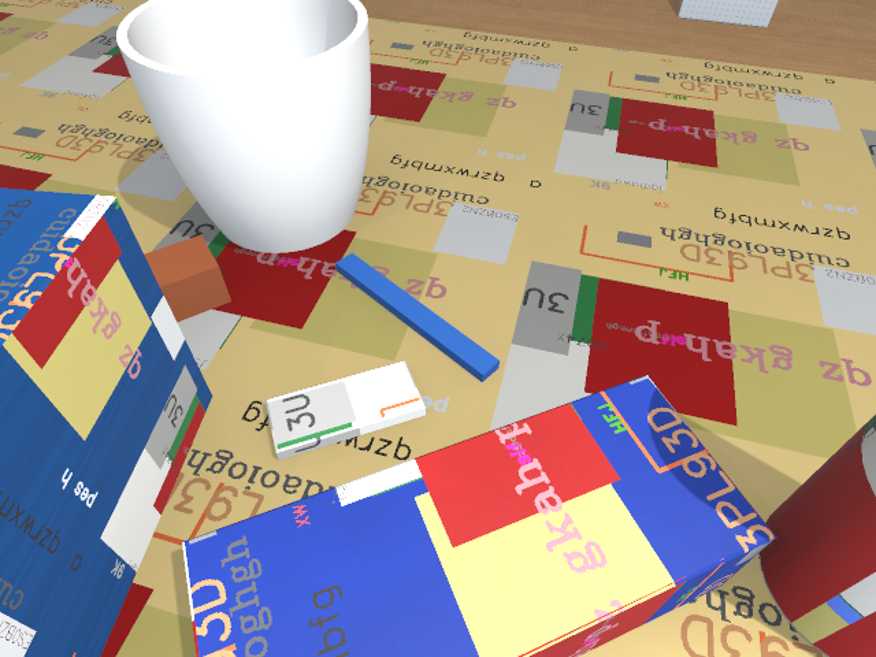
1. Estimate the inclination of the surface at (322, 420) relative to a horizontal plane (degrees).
0 degrees
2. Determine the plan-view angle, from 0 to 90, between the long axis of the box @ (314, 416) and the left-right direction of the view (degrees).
20 degrees
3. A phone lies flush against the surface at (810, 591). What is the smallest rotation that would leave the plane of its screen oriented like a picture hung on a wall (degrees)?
0 degrees
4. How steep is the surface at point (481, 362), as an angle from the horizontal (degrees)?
1 degree
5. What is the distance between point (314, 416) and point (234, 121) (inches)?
4 in
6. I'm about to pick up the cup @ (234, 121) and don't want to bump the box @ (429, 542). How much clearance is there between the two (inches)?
5 in
